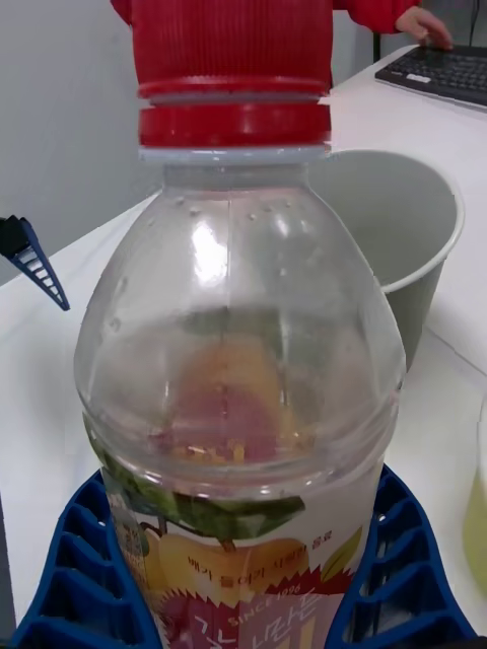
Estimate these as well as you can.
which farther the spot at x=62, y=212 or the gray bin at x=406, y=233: the spot at x=62, y=212
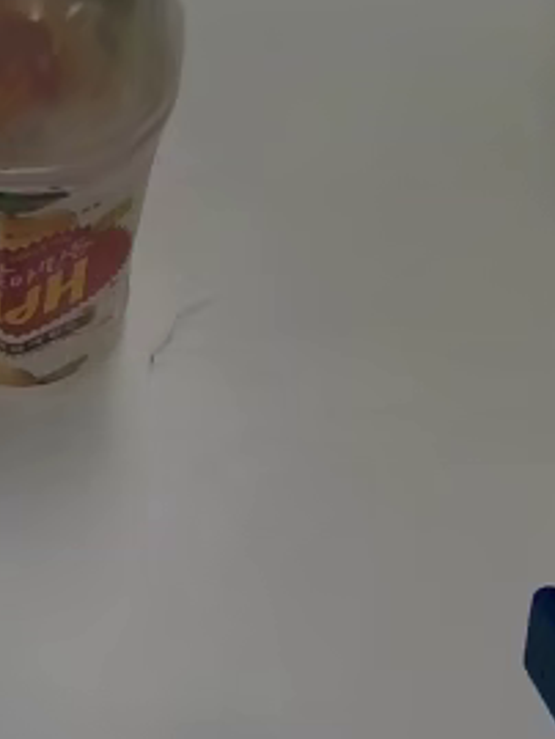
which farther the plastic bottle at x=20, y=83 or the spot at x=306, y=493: the spot at x=306, y=493
